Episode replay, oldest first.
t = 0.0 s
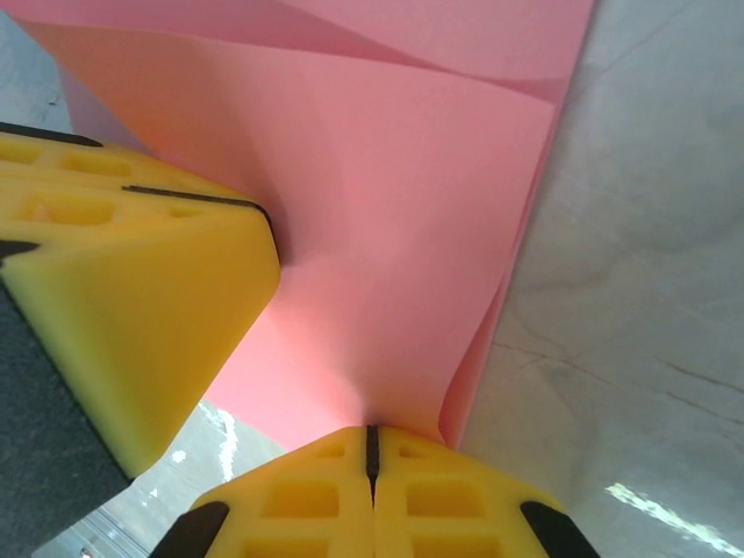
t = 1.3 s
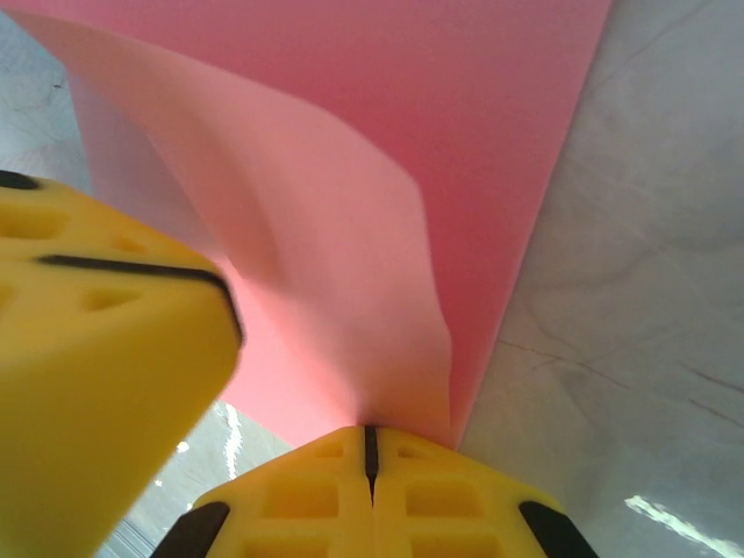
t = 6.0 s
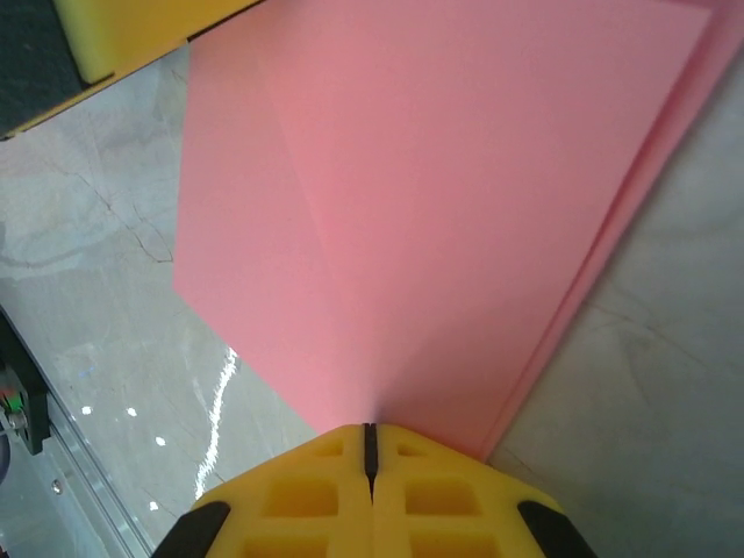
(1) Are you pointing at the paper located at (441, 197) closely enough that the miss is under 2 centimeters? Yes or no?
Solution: No
